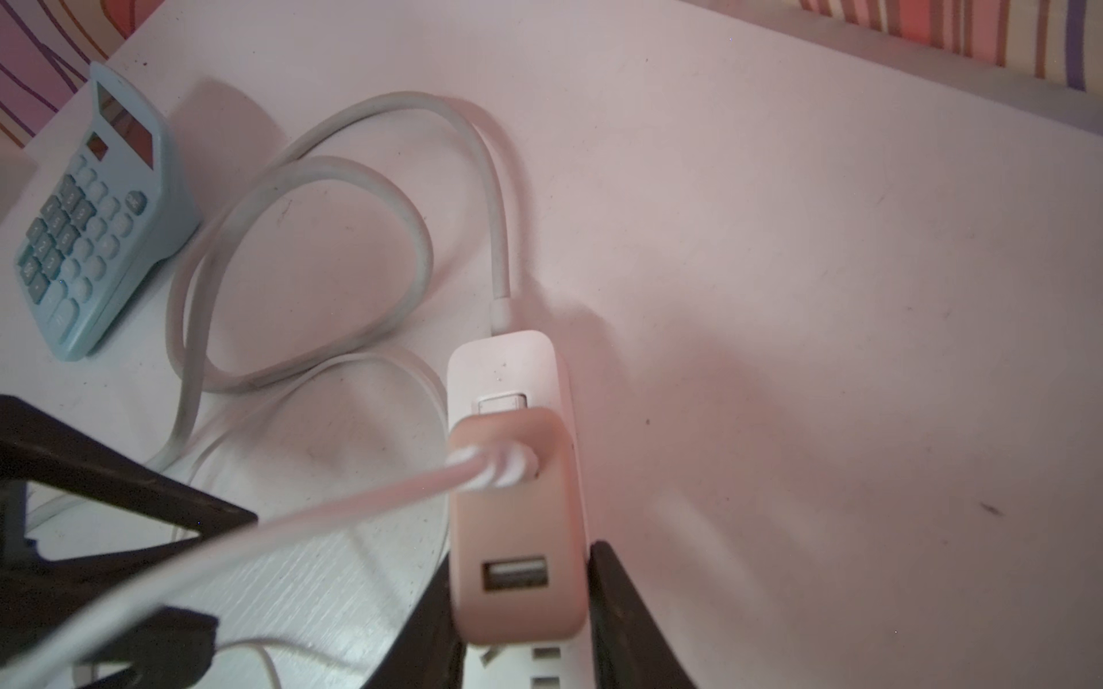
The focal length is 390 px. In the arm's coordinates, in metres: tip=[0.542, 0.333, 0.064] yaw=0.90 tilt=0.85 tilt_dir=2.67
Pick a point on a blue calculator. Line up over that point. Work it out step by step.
Blue calculator: at (116, 219)
Going straight down, the gripper lands at: (535, 563)
Gap right in the picture ~ -0.256 m
Gap up in the picture ~ 0.155 m
Picture right, in the arm's axes = (cos(yaw), sin(yaw)) = (cos(0.90), sin(0.90)) = (0.622, 0.783)
Picture up, in the arm's axes = (-sin(yaw), cos(yaw)) = (-0.783, 0.622)
Move = gap right * picture right + gap up * picture up = -0.256 * (0.622, 0.783) + 0.155 * (-0.783, 0.622) = (-0.281, -0.104) m
New position = tip + move = (0.542, 0.333) + (-0.281, -0.104) = (0.261, 0.229) m
Length of the move = sqrt((-0.281)**2 + (-0.104)**2) = 0.300 m
Already lined up (within 0.02 m)? 0.300 >= 0.02, so no
